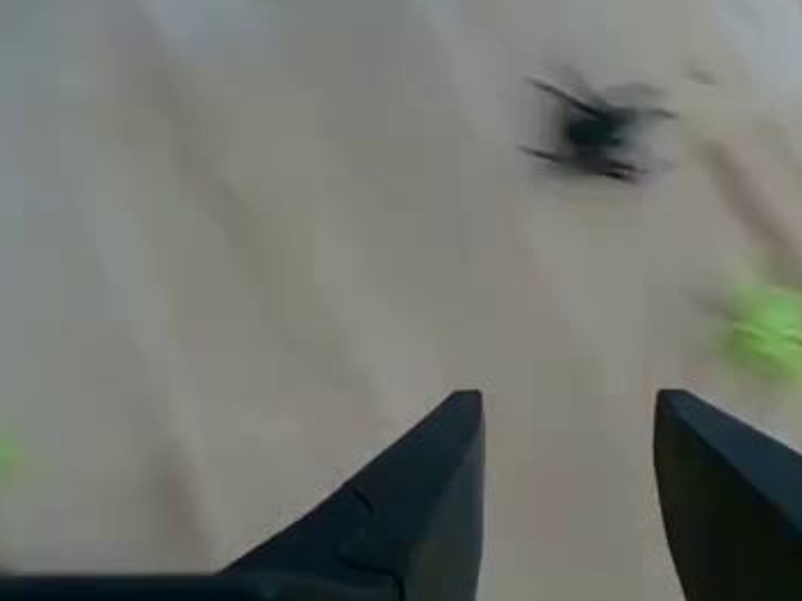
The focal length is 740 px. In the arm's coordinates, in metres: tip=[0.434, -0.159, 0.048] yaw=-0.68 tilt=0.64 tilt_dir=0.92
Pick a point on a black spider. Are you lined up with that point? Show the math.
Black spider: pixel (600, 124)
Going straight down, the gripper lands at: (568, 446)
Offset right in the image ≈ 0.009 m
Offset up in the image ≈ 0.076 m
Image right, in the arm's axes = (cos(yaw), sin(yaw)) = (cos(-0.68), sin(-0.68)) = (0.778, -0.629)
Image up, in the arm's axes = (-sin(yaw), cos(yaw)) = (0.629, 0.778)
Move = offset right * image right + offset up * image up = 0.009 * (0.778, -0.629) + 0.076 * (0.629, 0.778) = (0.055, 0.053) m
Target = tip + move = (0.434, -0.159) + (0.055, 0.053) = (0.489, -0.106) m
Length of the move = sqrt(0.055^2 + 0.053^2) = 0.076 m
Lined up (within 0.02 m)? 0.076 >= 0.02, so no
